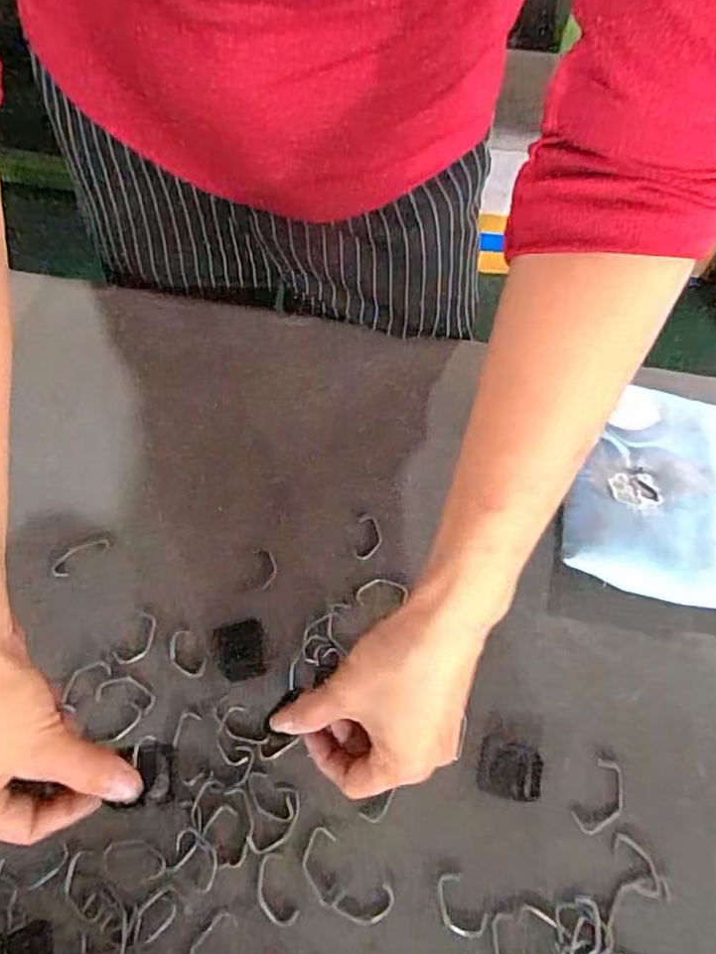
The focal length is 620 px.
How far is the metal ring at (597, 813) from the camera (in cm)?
35.4
